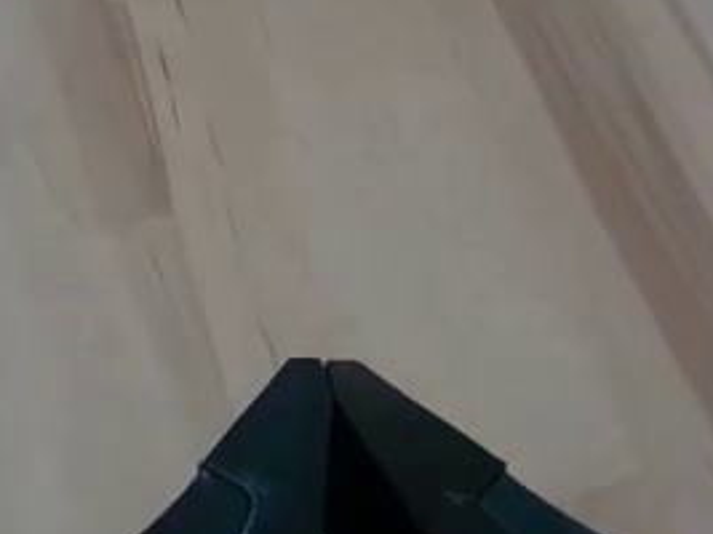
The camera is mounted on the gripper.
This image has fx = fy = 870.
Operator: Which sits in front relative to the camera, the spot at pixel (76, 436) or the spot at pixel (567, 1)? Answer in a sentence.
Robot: The spot at pixel (76, 436) is closer.
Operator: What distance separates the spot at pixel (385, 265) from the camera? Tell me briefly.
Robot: Roughly 9.3 inches.
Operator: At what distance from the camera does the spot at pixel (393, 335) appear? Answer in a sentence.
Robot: Its depth is about 9.1 inches.
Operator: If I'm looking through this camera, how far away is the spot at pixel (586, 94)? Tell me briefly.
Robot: 10.2 inches from the camera.
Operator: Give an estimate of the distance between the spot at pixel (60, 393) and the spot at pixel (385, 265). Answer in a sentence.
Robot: The distance is about 3.6 inches.
